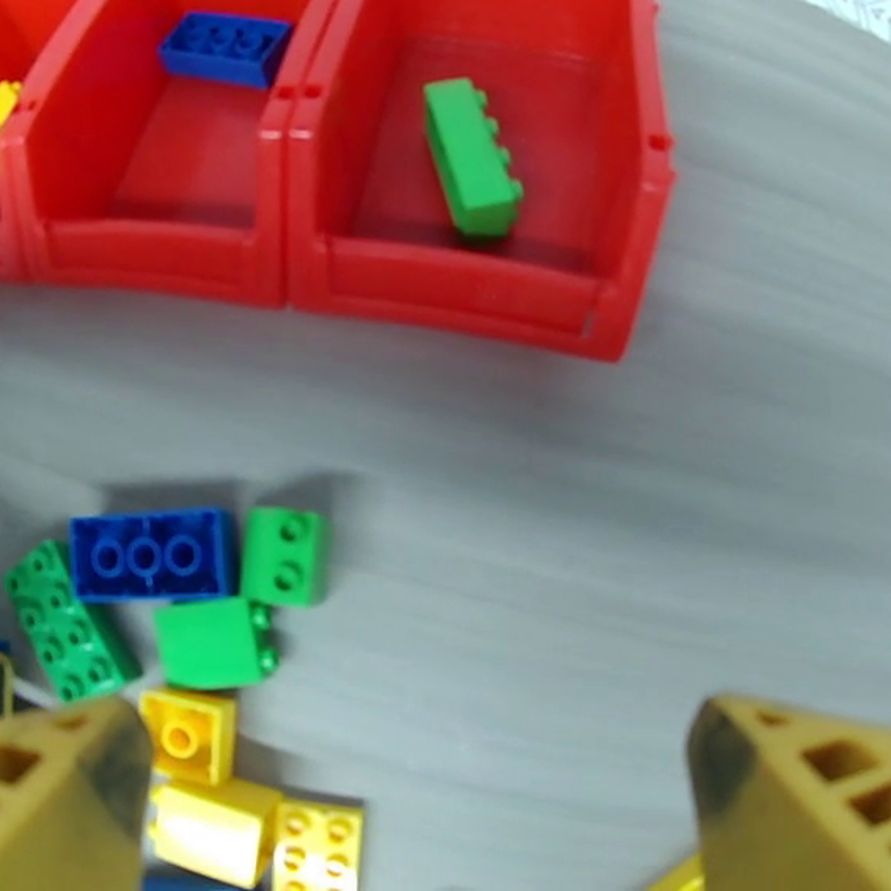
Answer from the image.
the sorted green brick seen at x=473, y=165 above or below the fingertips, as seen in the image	above
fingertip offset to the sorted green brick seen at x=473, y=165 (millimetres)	right by 15, then up by 61, then forward by 193
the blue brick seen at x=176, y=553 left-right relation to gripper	left
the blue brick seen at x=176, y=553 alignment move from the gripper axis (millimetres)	left by 92, then down by 60
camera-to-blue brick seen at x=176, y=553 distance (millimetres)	221
